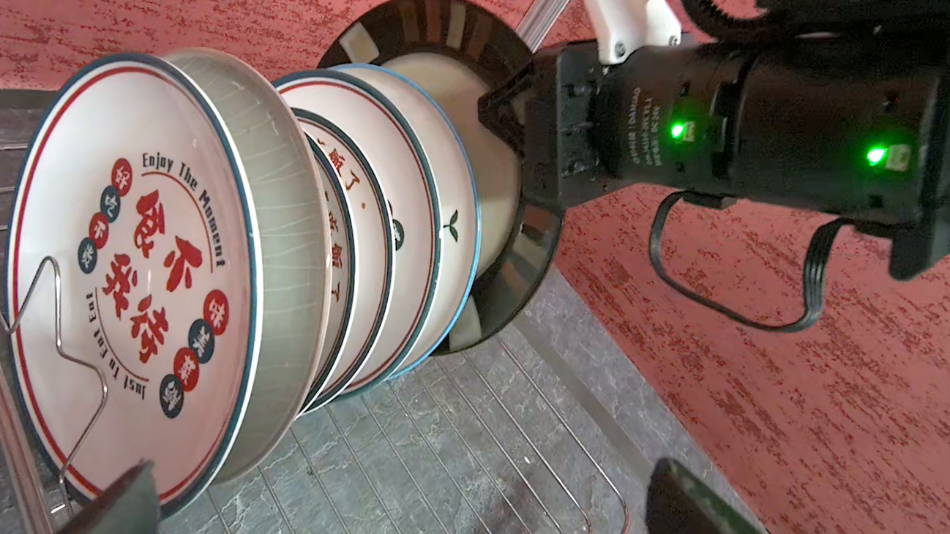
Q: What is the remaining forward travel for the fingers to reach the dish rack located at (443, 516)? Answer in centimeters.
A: The dish rack located at (443, 516) is 16.6 centimeters ahead.
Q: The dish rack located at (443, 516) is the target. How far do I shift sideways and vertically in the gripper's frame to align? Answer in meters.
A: To line the gripper up with the dish rack located at (443, 516) in its own frame, it should move 0.033 meters right and 0.261 meters down.
